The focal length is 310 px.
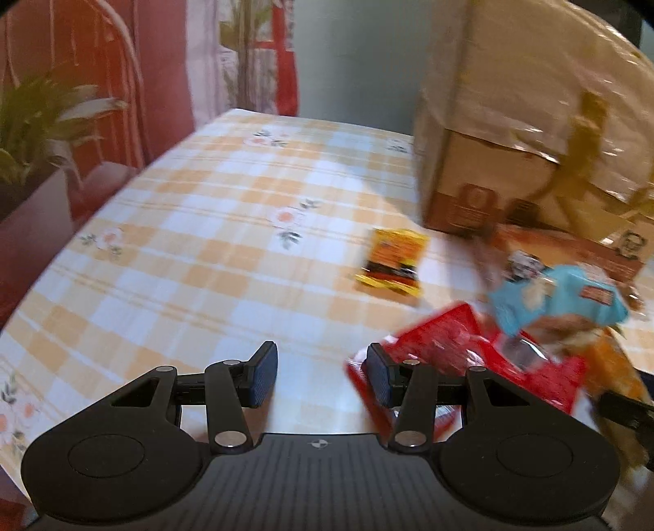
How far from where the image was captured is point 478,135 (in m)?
0.178

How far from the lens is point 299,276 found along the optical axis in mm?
209

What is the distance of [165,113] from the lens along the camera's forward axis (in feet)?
1.204

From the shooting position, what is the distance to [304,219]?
252 millimetres

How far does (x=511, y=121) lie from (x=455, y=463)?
0.698 feet

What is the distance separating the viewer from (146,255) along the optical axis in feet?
0.713

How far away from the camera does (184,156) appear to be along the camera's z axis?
1.109 ft

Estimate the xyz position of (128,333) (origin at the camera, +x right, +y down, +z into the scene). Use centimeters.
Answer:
(-12.4, 3.7, 17.0)

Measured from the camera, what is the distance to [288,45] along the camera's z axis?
584 mm

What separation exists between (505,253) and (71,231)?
0.433m

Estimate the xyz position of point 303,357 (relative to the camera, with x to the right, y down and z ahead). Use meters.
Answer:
(-0.009, 0.045, 0.168)

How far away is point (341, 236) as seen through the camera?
0.786 feet

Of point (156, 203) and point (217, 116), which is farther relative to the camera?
point (217, 116)

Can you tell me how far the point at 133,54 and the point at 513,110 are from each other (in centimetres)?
41.9

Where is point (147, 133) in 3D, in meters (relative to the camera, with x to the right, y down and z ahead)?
(-0.244, -0.203, 0.350)

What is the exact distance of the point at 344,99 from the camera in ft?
3.609

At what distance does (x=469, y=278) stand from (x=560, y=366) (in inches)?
3.85

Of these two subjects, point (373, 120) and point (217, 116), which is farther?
point (373, 120)

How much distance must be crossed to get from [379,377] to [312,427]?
2.03 inches

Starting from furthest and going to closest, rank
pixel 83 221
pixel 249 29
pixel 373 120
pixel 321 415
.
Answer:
pixel 373 120
pixel 249 29
pixel 83 221
pixel 321 415

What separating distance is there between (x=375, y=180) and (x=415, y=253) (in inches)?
5.00

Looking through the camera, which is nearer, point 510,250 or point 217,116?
point 510,250

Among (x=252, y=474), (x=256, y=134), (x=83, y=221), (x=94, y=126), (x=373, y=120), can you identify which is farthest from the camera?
(x=373, y=120)
